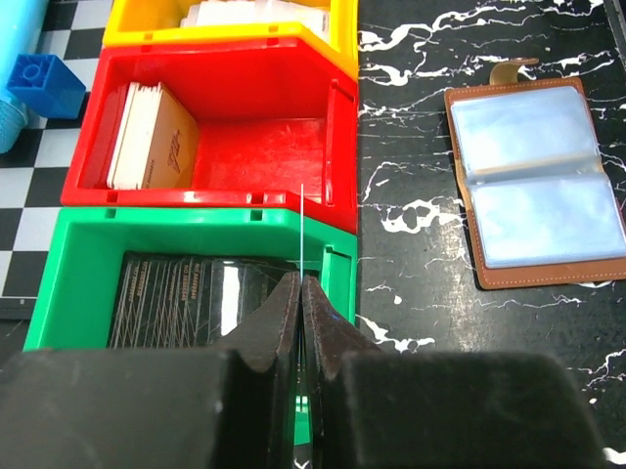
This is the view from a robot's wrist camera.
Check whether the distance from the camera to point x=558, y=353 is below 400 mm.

yes

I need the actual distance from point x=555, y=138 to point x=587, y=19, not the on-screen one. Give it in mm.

132 mm

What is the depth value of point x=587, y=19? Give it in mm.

322 mm

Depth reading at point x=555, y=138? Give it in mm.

279 mm

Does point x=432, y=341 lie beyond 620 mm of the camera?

no

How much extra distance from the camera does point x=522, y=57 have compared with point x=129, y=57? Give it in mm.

54 mm

